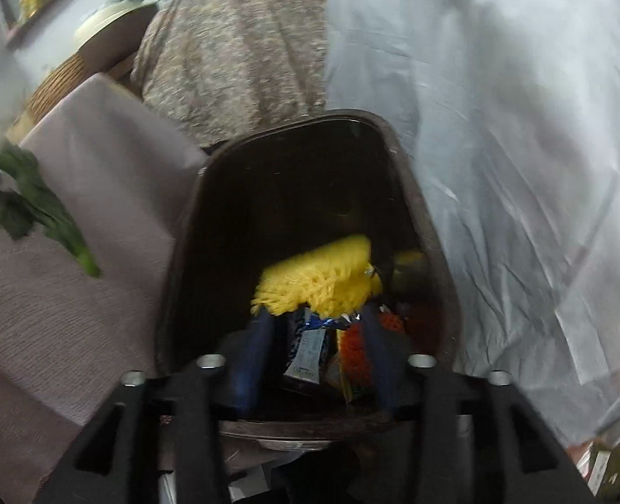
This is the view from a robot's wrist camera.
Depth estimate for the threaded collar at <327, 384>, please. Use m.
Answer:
Not in frame.
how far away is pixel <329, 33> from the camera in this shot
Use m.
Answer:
0.386 m.
